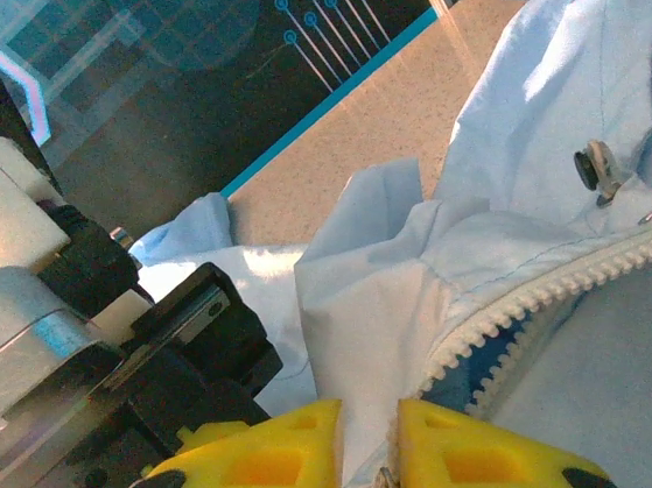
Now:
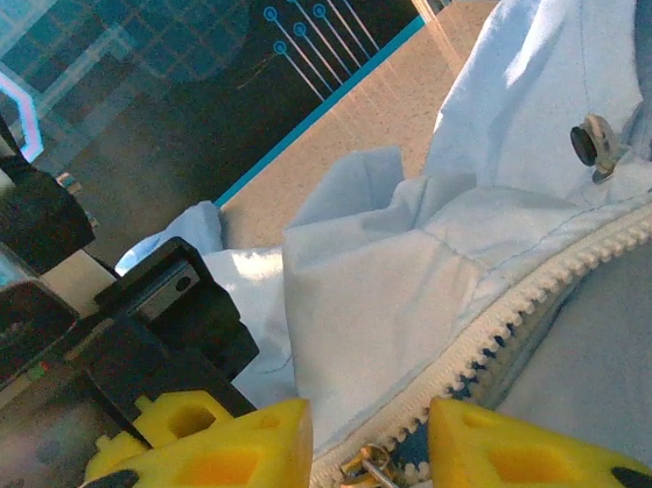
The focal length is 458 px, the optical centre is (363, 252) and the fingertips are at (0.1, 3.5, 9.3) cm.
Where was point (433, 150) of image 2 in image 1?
[448, 161]
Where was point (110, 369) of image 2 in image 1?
[152, 402]
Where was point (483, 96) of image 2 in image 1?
[501, 108]
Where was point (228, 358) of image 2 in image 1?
[254, 375]
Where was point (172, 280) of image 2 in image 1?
[204, 306]
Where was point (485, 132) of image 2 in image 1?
[502, 145]
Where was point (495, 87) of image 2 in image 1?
[513, 100]
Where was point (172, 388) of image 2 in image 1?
[211, 419]
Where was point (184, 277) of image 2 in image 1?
[216, 303]
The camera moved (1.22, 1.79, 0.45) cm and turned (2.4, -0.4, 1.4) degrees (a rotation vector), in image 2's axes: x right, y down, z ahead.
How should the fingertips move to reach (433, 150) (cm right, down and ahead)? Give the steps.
Match in image 1: (448, 161)
Lens distortion: small
Corrected for the turn = (448, 161) rotated by (-2.4, 0.4, -1.4) degrees = (449, 179)
Shift in y = 179 − 150 = 29 px
Pixels from centre = 179 − 252 = -73 px
Depth = (focal length × move down − pixels from centre × move ahead) / shift = (458 × 1.79 − (-73) × 0.45) / 29 = (819.82 − (-32.85)) / 29 = 852.67 / 29 = 29.4 cm
Right of the camera = (x − centre x) × depth / focal length = (433 − 363) × 29.4 / 458 = 4.5 cm
Down from the camera = (y − centre y) × depth / focal length = (150 − 252) × 29.4 / 458 = -6.5 cm
From the fingertips = (right, down, depth) − fingertips = (4.5, -6.5, 29.4) − (0.1, 3.5, 9.3) = (4.4, -10.0, 20.1) cm
Would closing now pinch that exact spot? no
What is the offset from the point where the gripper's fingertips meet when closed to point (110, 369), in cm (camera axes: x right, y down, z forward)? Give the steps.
Match in image 1: (152, 402)
Lens distortion: small
Corrected for the turn = (152, 402) rotated by (-2.4, 0.4, -1.4) degrees = (157, 428)
Shift in y = 428 − 369 = 59 px
Pixels from centre = 428 − 252 = 176 px
Depth = (focal length × move down − pixels from centre × move ahead) / shift = (458 × 1.79 − 176 × 0.45) / 59 = (819.82 − 79.2) / 59 = 740.62 / 59 = 12.6 cm
Right of the camera = (x − centre x) × depth / focal length = (110 − 363) × 12.6 / 458 = -7.0 cm
Down from the camera = (y − centre y) × depth / focal length = (369 − 252) × 12.6 / 458 = 3.2 cm
From the fingertips = (right, down, depth) − fingertips = (-7.0, 3.2, 12.6) − (0.1, 3.5, 9.3) = (-7.1, -0.3, 3.3) cm
Would closing now pinch that exact spot? no
